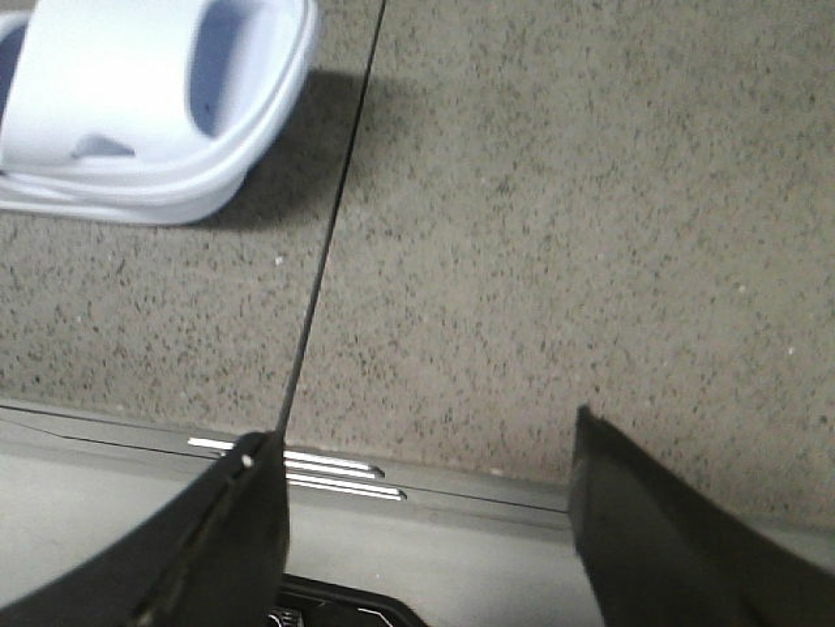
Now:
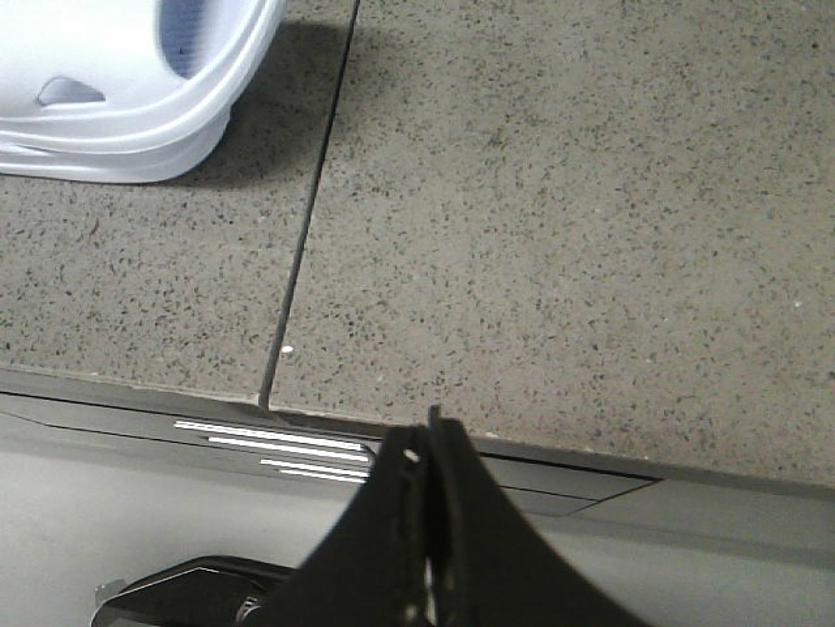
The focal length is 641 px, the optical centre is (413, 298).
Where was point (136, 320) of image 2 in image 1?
[159, 356]
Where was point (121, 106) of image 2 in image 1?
[151, 161]
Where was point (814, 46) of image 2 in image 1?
[812, 99]
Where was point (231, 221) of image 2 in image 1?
[250, 262]
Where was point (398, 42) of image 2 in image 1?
[411, 91]
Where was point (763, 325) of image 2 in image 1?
[758, 370]
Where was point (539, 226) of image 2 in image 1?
[544, 271]
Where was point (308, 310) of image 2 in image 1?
[323, 348]
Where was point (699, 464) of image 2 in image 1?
hidden
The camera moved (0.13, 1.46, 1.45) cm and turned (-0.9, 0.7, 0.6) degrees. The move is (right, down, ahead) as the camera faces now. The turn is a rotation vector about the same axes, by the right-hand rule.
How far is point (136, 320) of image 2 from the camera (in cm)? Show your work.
Match in image 1: (159, 356)
Lens distortion: small
Corrected for the turn = (159, 356) rotated by (0.9, -0.7, -0.6) degrees = (151, 349)
Disparity in y = 349 - 320 = 29 px
Pixels from centre = 349 - 298 = 51 px
Depth = (focal length * move down - pixels from centre * move ahead) / disparity = (641 * 1.46 - 51 * 1.45) / 29 = (935.86 - 73.95) / 29 = 861.91 / 29 = 29.7 cm
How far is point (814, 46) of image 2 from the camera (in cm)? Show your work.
Match in image 1: (812, 99)
Lens distortion: small
Corrected for the turn = (812, 99) rotated by (0.9, -0.7, -0.6) degrees = (801, 85)
Disparity in y = 85 - 46 = 39 px
Pixels from centre = 85 - 298 = -213 px
Depth = (focal length * move down - pixels from centre * move ahead) / disparity = (641 * 1.46 - (-213) * 1.45) / 39 = (935.86 - (-308.85)) / 39 = 1244.71 / 39 = 31.9 cm
